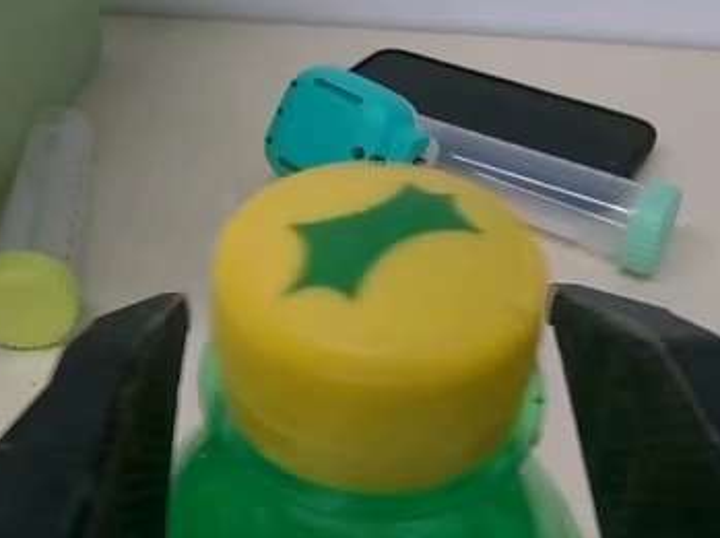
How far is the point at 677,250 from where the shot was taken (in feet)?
1.040

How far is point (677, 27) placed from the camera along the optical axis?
471mm

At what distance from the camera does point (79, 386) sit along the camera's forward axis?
0.069 m

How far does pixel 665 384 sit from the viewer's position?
74mm

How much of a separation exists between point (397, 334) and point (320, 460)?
0.050 feet

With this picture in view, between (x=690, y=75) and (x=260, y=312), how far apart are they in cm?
42.2

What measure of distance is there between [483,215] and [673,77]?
392mm

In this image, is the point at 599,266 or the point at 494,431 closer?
the point at 494,431

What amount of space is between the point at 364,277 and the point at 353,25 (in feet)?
1.450

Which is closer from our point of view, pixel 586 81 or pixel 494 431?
pixel 494 431

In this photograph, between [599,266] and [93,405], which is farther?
[599,266]

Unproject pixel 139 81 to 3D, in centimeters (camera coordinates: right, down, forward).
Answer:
(-11.4, -9.7, 41.2)

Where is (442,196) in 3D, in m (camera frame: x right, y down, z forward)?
(0.008, -0.008, 0.087)

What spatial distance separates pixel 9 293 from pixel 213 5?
0.297 meters

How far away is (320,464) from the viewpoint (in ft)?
0.255

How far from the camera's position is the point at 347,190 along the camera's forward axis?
0.086 metres

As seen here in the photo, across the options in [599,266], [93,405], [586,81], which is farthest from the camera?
[586,81]

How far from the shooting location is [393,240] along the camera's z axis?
3.13 inches

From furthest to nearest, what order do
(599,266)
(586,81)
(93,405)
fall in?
(586,81) > (599,266) > (93,405)

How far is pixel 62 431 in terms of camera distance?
0.211 ft

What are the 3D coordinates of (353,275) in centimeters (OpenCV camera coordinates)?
(-0.1, 0.1, 7.5)

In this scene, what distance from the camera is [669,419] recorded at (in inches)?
2.90

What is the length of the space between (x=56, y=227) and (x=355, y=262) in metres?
0.224
